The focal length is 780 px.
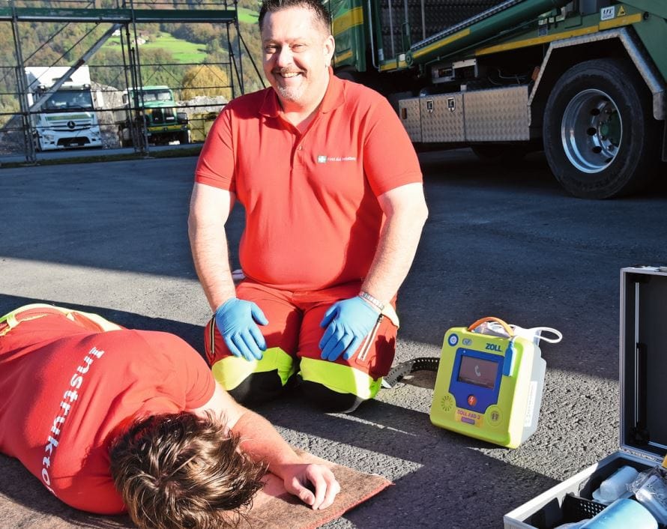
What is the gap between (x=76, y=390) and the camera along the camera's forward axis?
7.02 feet

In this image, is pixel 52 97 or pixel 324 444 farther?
pixel 52 97

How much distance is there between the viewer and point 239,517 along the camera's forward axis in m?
2.11

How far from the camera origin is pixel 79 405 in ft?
6.90

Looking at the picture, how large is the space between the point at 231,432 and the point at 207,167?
4.65ft

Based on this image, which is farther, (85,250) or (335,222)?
(85,250)

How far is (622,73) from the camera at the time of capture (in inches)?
246

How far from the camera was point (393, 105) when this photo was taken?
9930mm

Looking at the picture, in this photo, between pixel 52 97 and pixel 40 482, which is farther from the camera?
pixel 52 97

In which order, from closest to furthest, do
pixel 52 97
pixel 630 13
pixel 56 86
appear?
pixel 630 13, pixel 56 86, pixel 52 97

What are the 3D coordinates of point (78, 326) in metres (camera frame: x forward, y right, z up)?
(2.89, -0.94, -0.23)

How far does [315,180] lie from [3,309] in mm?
2639

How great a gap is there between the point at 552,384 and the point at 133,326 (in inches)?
90.7

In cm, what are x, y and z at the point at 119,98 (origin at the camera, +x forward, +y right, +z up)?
(3919, -1073, 833)

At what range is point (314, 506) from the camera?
2232 millimetres

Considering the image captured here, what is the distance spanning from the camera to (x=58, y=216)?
8477 mm

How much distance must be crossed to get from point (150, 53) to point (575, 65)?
6558cm

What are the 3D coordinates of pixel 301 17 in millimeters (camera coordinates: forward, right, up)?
(3062, -125, 968)

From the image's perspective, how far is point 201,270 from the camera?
3160mm

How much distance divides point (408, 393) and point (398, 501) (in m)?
0.85

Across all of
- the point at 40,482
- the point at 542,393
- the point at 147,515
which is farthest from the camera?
the point at 542,393

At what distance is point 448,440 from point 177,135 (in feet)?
84.6

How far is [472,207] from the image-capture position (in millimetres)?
7270
